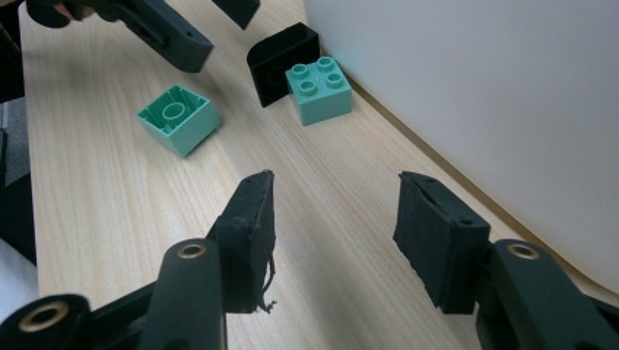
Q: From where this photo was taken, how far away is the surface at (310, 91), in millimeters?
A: 176
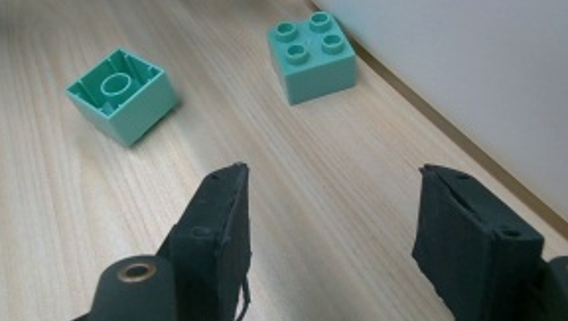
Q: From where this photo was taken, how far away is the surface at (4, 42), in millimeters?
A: 250
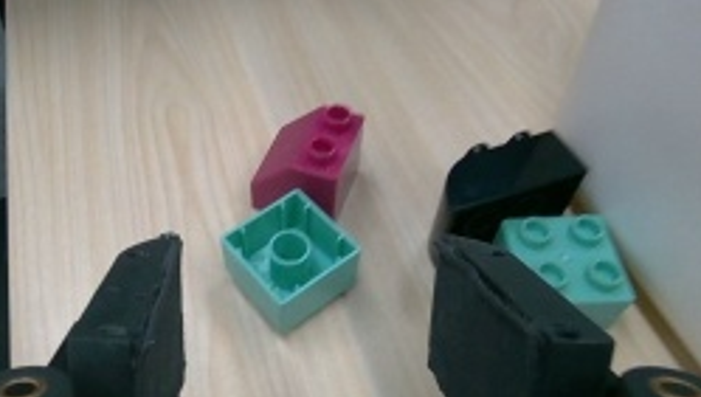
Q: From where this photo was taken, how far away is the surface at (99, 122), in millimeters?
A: 249
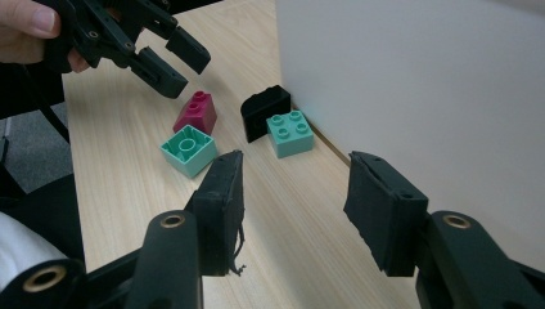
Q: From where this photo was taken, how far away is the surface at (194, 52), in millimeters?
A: 254
